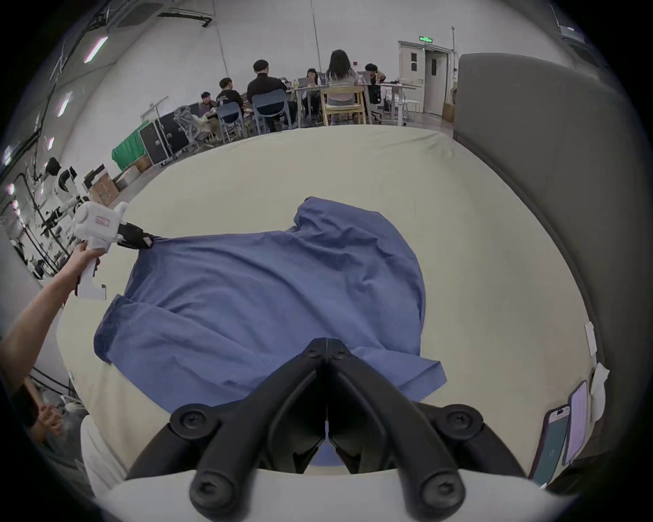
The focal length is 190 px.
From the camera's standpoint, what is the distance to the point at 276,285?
0.28m

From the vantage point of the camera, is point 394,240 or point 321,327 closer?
point 321,327

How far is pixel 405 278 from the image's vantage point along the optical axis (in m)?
0.26

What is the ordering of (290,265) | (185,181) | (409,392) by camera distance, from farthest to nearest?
1. (185,181)
2. (290,265)
3. (409,392)

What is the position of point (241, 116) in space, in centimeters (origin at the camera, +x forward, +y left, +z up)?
(238.1, 137.5, 237.3)

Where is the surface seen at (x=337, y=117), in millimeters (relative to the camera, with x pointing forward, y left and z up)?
(2585, -176, 2333)

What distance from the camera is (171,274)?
1.055 feet

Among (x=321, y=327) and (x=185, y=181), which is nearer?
(x=321, y=327)

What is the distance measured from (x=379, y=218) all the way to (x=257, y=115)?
281.3 cm

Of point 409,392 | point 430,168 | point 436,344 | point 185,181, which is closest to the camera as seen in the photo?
point 409,392

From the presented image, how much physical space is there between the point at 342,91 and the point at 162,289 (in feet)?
8.67

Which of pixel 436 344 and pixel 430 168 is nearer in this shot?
pixel 436 344

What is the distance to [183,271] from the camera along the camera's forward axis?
1.046 feet

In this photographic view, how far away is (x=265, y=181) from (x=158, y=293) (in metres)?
0.42

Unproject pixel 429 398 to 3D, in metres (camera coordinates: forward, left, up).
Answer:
(0.169, -0.120, -0.161)

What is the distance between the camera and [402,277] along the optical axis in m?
0.26

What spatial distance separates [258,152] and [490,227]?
0.89 m

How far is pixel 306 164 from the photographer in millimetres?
577

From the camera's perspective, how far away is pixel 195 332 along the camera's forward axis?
0.739 feet

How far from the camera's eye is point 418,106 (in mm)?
3830

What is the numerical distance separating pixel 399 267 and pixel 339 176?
33.7 centimetres

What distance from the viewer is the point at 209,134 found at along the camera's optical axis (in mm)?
2822

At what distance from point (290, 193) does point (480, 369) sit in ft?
1.69
